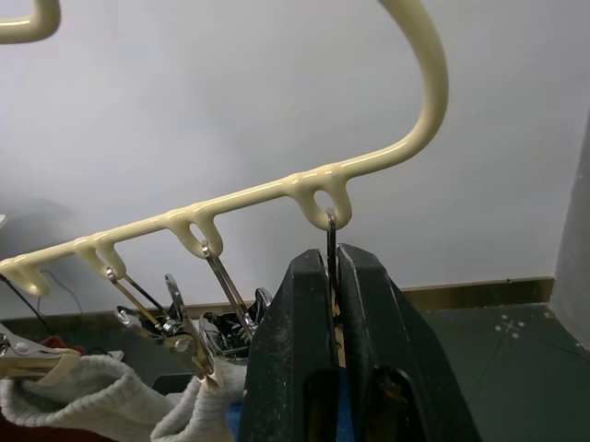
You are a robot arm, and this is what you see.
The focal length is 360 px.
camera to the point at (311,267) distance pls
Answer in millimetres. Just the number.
83
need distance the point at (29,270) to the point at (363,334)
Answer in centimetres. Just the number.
15.3
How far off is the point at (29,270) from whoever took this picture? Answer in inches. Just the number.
6.0
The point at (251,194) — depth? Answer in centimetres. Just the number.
12.0
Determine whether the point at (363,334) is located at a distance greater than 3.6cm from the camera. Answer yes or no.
Yes.
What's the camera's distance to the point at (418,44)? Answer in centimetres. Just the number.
8.2
